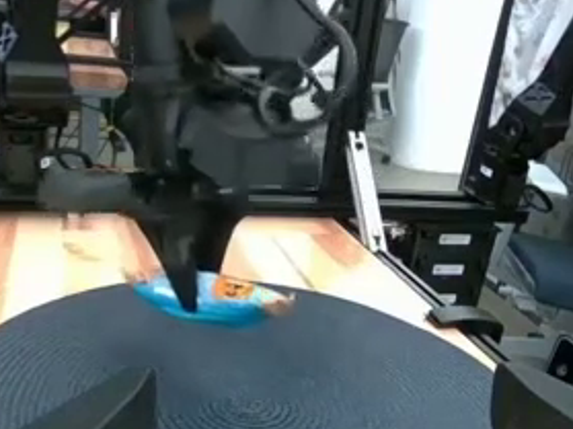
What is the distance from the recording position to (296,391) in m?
0.431

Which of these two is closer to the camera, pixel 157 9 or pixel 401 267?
pixel 157 9

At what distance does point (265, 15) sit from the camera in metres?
0.352

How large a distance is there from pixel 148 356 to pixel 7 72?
0.328 m

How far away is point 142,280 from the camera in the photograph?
57.3 cm

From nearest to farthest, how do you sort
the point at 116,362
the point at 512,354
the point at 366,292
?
the point at 116,362
the point at 512,354
the point at 366,292

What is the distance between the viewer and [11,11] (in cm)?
61.3

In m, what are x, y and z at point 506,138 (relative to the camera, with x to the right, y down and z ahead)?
(0.285, -0.097, 0.883)

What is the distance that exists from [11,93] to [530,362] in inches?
20.33

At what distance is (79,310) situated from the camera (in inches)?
19.47

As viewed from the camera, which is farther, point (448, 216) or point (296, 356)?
point (448, 216)

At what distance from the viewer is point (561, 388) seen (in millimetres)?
92

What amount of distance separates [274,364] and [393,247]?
18.82 inches

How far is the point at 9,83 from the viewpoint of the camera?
62.2cm

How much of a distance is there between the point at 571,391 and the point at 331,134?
2.425ft

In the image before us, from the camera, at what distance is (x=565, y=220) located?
2184 mm

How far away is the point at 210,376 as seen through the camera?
434 mm

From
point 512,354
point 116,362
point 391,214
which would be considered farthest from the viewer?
point 391,214

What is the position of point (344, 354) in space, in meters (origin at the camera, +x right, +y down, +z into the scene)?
(0.042, 0.104, 0.486)

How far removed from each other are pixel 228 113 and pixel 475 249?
629mm

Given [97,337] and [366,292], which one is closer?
[97,337]

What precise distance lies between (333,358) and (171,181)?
0.583 ft

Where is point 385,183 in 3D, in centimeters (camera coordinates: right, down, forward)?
(13.2, -4.0, 90.9)
